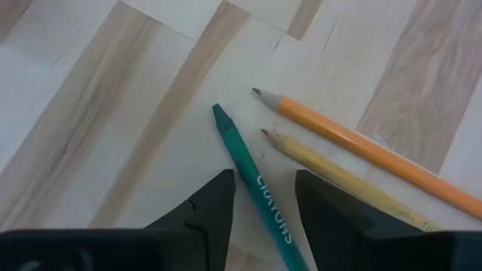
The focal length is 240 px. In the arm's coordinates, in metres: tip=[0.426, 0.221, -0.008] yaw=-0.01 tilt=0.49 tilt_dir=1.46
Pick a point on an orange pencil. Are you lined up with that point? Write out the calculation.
Orange pencil: at (325, 127)
Spot straight below the gripper: (264, 178)
Error right in the picture ≈ 0.030 m
Error up in the picture ≈ 0.023 m
Picture right, in the arm's axes = (cos(yaw), sin(yaw)) = (cos(-0.01), sin(-0.01)) = (1.000, -0.010)
Picture up, in the arm's axes = (-sin(yaw), cos(yaw)) = (0.010, 1.000)
Move = error right × picture right + error up × picture up = 0.030 × (1.000, -0.010) + 0.023 × (0.010, 1.000) = (0.030, 0.023) m
New position = tip + move = (0.426, 0.221) + (0.030, 0.023) = (0.456, 0.244) m
Distance to move = √(0.030² + 0.023²) = 0.038 m
Lined up (within 0.02 m)? 0.038 ≥ 0.02, so no
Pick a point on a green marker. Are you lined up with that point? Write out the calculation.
Green marker: at (235, 144)
Spot straight below the gripper: (264, 178)
Error right in the picture ≈ -0.013 m
Error up in the picture ≈ 0.015 m
Picture right, in the arm's axes = (cos(yaw), sin(yaw)) = (cos(-0.01), sin(-0.01)) = (1.000, -0.010)
Picture up, in the arm's axes = (-sin(yaw), cos(yaw)) = (0.010, 1.000)
Move = error right × picture right + error up × picture up = -0.013 × (1.000, -0.010) + 0.015 × (0.010, 1.000) = (-0.013, 0.015) m
New position = tip + move = (0.426, 0.221) + (-0.013, 0.015) = (0.413, 0.236) m
Distance to move = √((-0.013)² + 0.015²) = 0.01985 m
Lined up (within 0.02 m)? 0.01985 < 0.02, so yes
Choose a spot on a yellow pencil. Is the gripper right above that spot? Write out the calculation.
Yellow pencil: at (355, 187)
Spot straight below the gripper: (264, 178)
Error right in the picture ≈ 0.044 m
Error up in the picture ≈ -0.005 m
Picture right, in the arm's axes = (cos(yaw), sin(yaw)) = (cos(-0.01), sin(-0.01)) = (1.000, -0.010)
Picture up, in the arm's axes = (-sin(yaw), cos(yaw)) = (0.010, 1.000)
Move = error right × picture right + error up × picture up = 0.044 × (1.000, -0.010) + (-0.005) × (0.010, 1.000) = (0.044, -0.005) m
New position = tip + move = (0.426, 0.221) + (0.044, -0.005) = (0.470, 0.216) m
Distance to move = √(0.044² + (-0.005)²) = 0.044 m
Lined up (within 0.02 m)? 0.044 ≥ 0.02, so no
